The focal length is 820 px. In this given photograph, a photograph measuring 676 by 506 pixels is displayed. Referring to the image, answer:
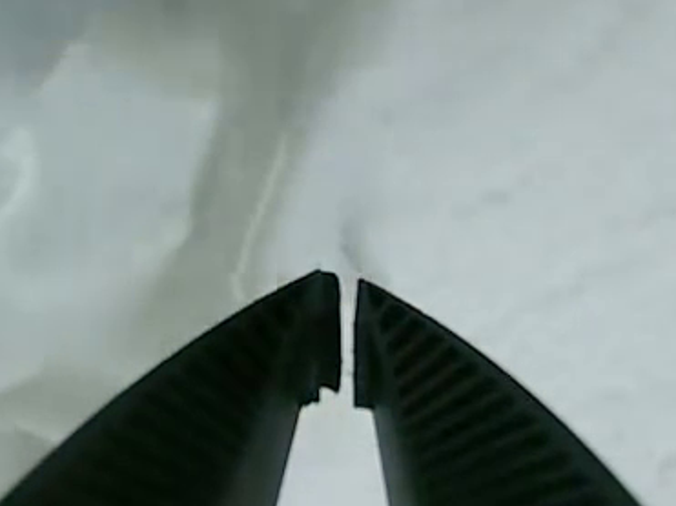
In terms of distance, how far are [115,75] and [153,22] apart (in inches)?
0.58

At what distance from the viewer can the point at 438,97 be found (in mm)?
153

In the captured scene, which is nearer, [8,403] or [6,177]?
[6,177]

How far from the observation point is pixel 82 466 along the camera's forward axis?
0.306 ft

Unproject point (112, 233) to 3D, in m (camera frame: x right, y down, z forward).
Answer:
(-0.050, -0.004, 0.185)

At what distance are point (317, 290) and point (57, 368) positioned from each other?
109mm

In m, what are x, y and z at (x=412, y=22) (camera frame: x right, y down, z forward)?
(0.013, -0.041, 0.144)

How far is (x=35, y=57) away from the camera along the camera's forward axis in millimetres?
160

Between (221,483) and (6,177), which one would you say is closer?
(221,483)

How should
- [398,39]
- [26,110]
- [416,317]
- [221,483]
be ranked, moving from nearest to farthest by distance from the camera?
1. [221,483]
2. [416,317]
3. [398,39]
4. [26,110]

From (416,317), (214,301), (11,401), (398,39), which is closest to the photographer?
(416,317)

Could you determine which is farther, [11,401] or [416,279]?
[11,401]

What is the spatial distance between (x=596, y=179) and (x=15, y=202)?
12.3cm

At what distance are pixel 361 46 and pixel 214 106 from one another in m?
0.033

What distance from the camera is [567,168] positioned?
0.518ft

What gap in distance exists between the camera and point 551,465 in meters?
0.092

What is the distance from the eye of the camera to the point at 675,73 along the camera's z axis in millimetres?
143

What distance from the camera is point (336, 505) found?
23.2 cm

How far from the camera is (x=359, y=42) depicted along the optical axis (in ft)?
0.487

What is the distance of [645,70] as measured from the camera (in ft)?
0.470

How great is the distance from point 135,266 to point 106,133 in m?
0.034

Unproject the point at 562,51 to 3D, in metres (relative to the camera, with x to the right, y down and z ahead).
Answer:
(0.040, -0.036, 0.144)

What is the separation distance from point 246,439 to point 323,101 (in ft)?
0.253
